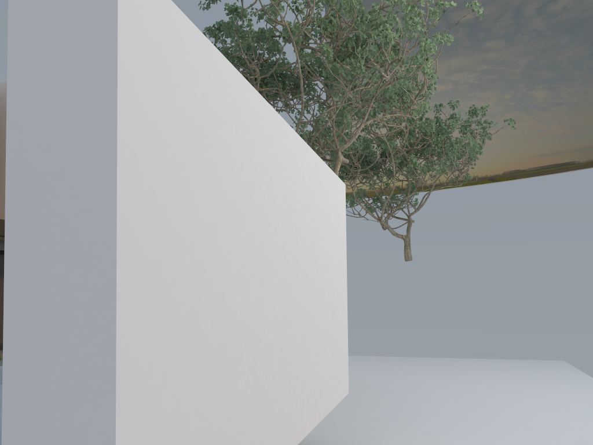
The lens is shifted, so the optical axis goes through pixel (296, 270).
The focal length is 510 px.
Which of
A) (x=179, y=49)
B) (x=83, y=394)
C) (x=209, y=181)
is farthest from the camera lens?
(x=209, y=181)

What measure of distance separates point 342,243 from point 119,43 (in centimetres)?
399

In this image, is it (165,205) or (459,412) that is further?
(459,412)

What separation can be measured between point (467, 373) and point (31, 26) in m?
10.8

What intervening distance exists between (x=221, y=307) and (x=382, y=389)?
290 inches

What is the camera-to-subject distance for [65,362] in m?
1.80

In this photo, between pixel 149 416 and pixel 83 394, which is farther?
pixel 149 416

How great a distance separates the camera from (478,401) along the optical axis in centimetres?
819

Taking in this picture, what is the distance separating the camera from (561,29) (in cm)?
1627

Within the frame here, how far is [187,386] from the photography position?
2.21 metres

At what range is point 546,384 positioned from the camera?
380 inches

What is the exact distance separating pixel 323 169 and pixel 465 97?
15.5m

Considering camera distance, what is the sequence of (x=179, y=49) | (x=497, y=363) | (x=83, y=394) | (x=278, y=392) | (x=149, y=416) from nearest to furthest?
(x=83, y=394) → (x=149, y=416) → (x=179, y=49) → (x=278, y=392) → (x=497, y=363)

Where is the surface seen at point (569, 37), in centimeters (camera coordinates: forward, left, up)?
(1610, -860, 733)

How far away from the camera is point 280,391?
343cm

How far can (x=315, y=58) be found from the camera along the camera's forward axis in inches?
317

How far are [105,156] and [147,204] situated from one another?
240 mm

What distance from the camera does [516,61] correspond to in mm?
17175

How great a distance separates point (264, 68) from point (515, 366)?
875 centimetres

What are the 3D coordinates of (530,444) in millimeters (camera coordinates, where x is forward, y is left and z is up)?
(5863, -2686, -1993)

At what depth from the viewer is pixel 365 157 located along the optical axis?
46.3 ft

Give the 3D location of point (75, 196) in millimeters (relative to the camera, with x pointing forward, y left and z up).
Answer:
(1821, 787, 266)

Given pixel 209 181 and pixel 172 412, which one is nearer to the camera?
pixel 172 412
